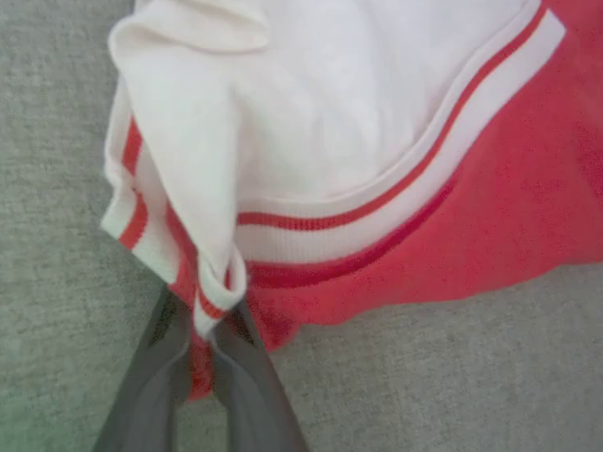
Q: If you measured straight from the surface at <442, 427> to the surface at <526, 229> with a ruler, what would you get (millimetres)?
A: About 63mm, straight-line.
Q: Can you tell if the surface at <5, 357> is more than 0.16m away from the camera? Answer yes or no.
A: No
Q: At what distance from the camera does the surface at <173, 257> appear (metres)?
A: The depth is 0.078m.
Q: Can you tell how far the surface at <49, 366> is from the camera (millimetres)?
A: About 74mm.
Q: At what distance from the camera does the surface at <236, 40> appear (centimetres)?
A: The depth is 9.2cm.
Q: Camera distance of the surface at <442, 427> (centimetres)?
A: 12.4cm or so.
